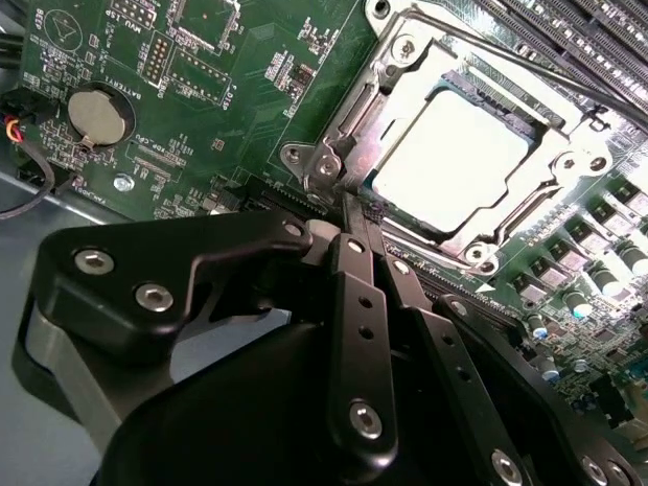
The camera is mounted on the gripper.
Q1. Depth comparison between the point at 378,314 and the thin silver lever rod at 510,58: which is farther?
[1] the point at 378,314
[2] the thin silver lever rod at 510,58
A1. 2

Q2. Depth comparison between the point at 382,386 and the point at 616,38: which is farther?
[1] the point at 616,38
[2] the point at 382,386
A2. 1

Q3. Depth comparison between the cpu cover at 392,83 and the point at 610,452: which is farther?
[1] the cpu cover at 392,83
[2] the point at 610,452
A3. 1

